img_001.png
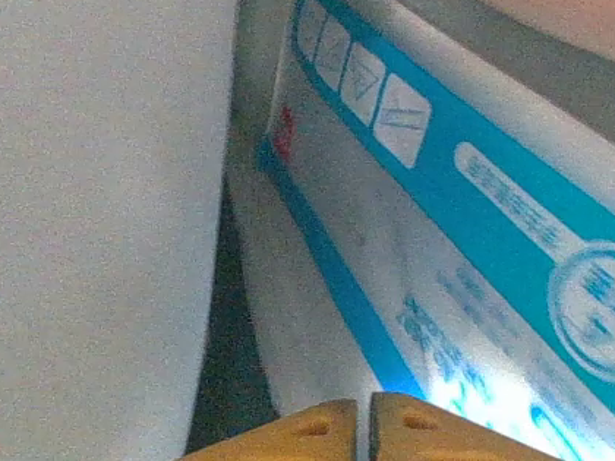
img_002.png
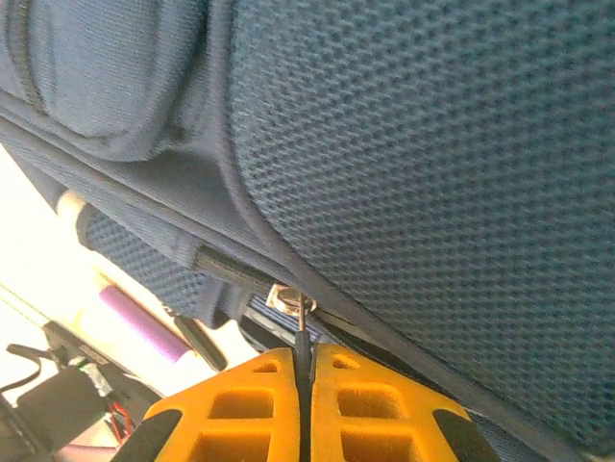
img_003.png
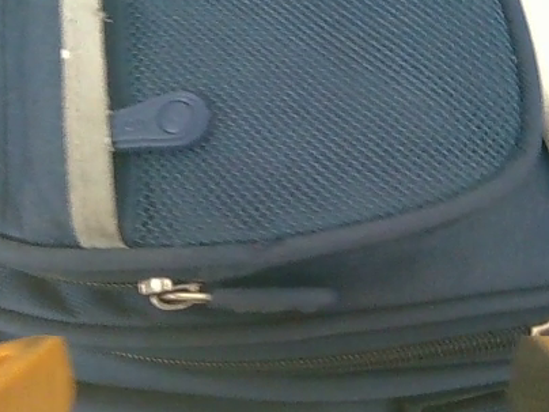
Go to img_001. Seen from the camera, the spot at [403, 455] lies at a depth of 7 cm.
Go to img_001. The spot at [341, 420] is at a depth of 8 cm.
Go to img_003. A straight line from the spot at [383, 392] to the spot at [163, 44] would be 11 cm long.
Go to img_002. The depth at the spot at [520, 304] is 7 cm.
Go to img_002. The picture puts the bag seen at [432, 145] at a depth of 7 cm.
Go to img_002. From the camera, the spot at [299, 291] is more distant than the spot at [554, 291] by 3 cm.
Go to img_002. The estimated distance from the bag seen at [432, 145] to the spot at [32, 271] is 47 cm.
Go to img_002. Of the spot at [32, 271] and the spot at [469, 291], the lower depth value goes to the spot at [469, 291].
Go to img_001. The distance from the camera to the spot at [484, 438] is 7 cm.
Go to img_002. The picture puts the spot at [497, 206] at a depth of 7 cm.
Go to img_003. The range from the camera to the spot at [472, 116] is 12 cm.
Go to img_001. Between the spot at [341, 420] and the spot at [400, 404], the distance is 1 cm.
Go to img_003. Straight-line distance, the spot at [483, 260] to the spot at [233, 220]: 6 cm.
